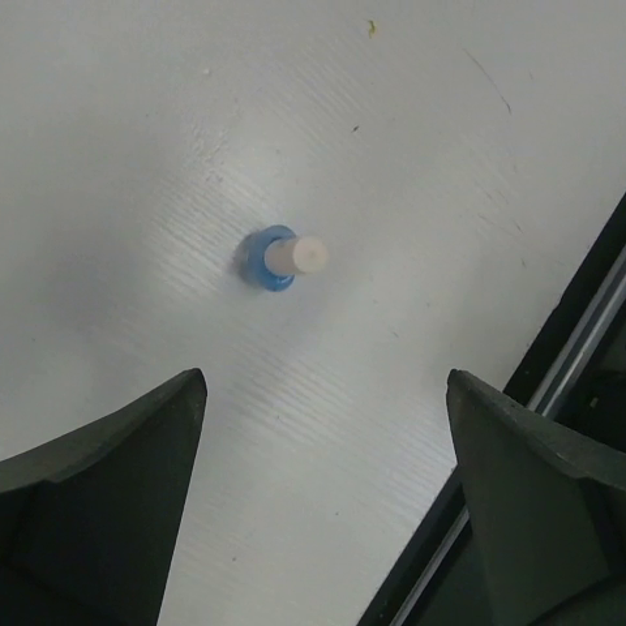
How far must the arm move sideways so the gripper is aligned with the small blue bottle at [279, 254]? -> left 0.8 in
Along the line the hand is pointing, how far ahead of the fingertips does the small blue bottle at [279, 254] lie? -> 3.4 in
